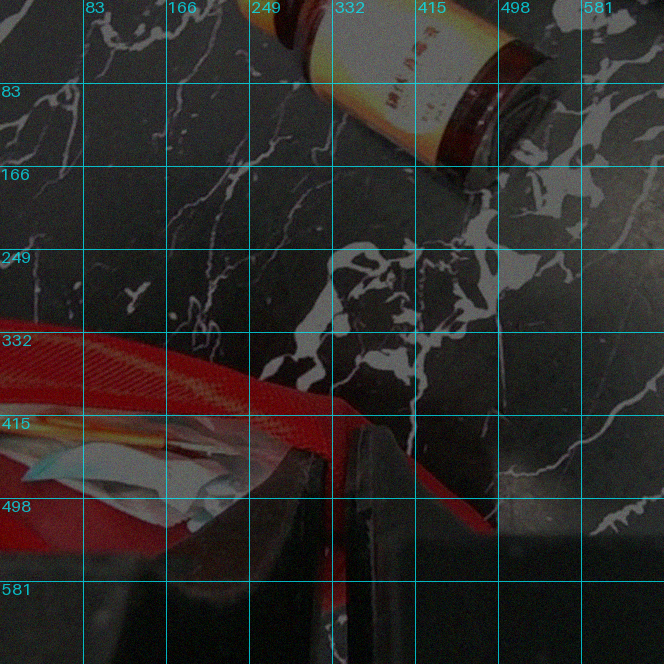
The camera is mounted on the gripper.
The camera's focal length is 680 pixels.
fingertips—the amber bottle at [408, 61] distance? About 4.2 in.
